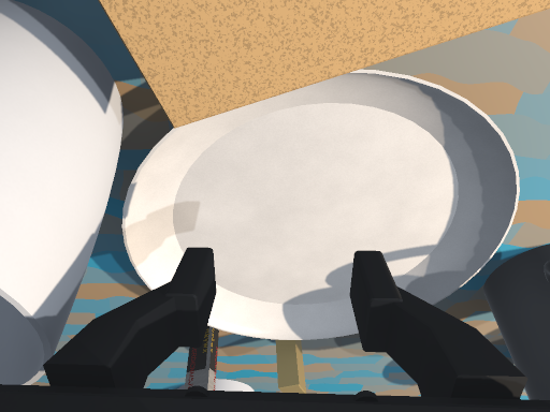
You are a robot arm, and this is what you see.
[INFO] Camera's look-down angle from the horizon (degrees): 46
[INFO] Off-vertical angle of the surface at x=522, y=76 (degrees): 90
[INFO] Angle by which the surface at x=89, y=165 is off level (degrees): 86
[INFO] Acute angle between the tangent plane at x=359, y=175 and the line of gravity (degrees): 90
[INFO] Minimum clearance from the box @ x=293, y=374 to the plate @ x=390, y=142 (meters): 0.013
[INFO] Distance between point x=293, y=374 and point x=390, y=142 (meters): 0.195
